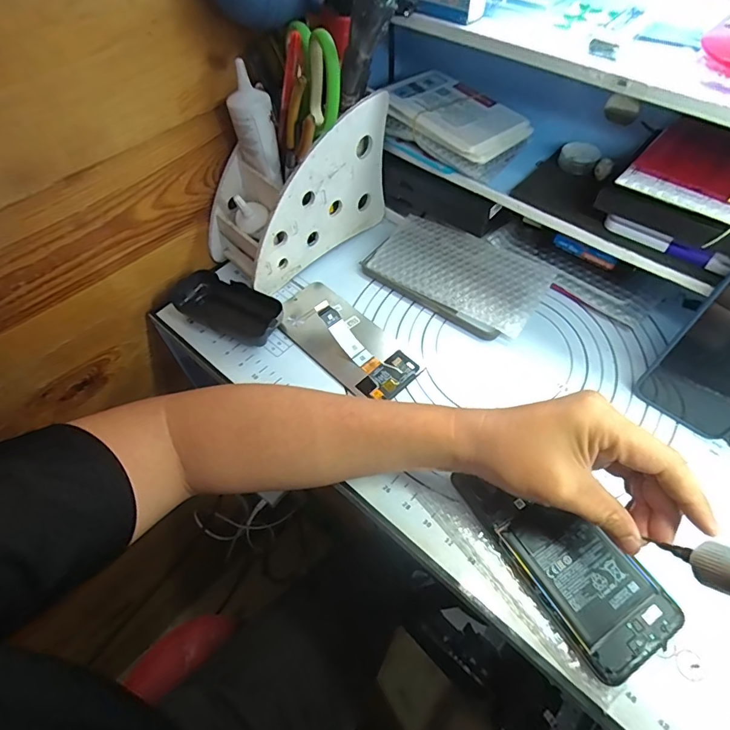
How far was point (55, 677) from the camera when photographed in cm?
22.9

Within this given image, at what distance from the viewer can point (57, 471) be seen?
0.256 meters

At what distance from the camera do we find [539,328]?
424mm

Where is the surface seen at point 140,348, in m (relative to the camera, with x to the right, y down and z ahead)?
(-0.239, -0.017, 0.478)

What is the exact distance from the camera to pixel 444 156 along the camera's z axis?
0.424 metres

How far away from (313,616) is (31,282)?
48.5cm

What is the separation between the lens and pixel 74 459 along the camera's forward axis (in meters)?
0.267

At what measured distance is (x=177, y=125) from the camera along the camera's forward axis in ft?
1.227

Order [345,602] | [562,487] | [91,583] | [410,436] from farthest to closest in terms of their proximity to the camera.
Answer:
[91,583] → [345,602] → [410,436] → [562,487]

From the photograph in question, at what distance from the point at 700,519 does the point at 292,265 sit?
387 mm

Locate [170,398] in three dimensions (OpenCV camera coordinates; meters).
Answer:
(-0.147, 0.025, 0.339)

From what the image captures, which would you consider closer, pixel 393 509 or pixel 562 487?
pixel 562 487

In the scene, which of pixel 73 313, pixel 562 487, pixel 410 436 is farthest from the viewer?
pixel 73 313

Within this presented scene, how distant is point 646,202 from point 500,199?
122 millimetres

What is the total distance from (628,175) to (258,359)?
1.112ft

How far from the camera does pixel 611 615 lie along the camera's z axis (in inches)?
11.43

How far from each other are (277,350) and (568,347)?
273 mm

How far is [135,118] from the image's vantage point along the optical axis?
0.343 metres

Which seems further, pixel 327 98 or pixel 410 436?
pixel 327 98

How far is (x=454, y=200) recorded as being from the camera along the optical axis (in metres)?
0.468

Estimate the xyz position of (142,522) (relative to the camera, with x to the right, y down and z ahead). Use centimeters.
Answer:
(-14.8, 10.5, 30.0)

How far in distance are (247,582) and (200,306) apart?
0.722 m

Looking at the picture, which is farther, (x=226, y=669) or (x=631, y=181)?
(x=226, y=669)
